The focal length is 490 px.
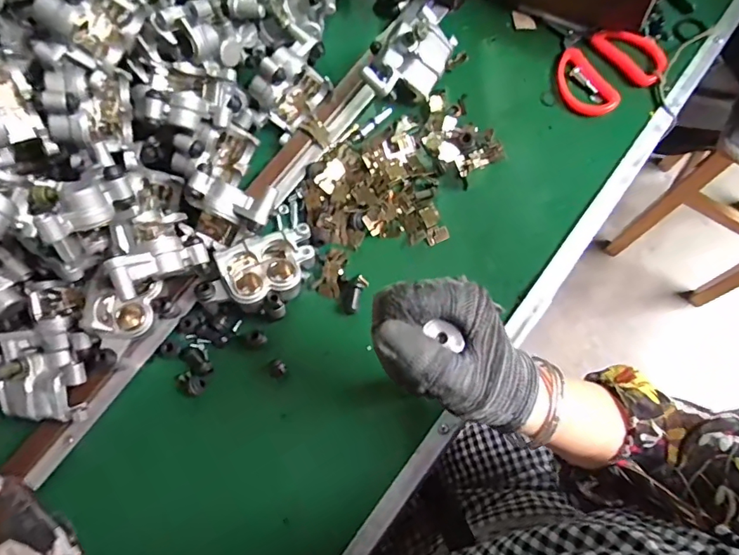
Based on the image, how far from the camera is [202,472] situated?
1.568 ft

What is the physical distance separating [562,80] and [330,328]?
1.161 feet

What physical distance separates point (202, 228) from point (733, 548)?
0.47 m

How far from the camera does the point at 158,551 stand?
1.459ft

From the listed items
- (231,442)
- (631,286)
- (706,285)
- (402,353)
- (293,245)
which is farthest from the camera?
(631,286)

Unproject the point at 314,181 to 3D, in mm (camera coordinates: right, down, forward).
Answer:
(-55, -97, 499)

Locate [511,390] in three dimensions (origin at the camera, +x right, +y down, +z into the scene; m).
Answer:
(0.082, 0.065, 0.282)

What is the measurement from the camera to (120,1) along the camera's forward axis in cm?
43.7

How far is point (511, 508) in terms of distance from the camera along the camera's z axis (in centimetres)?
43.9

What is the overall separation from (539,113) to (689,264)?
0.75 m

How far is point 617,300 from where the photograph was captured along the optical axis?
117.1 centimetres

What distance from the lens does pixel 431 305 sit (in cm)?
26.8

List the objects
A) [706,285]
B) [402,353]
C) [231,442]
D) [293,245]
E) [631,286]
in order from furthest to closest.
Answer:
[631,286] > [706,285] > [231,442] > [293,245] > [402,353]

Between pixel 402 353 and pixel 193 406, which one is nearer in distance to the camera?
pixel 402 353

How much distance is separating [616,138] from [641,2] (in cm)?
13.0

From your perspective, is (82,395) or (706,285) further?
(706,285)

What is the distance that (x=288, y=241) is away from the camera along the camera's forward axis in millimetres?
444

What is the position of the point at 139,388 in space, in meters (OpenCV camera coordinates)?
(-0.215, 0.104, 0.467)

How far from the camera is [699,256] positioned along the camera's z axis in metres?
1.00

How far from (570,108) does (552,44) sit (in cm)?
8.1

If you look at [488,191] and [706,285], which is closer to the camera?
[488,191]

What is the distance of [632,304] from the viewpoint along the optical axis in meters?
1.17

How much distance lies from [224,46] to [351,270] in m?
0.28
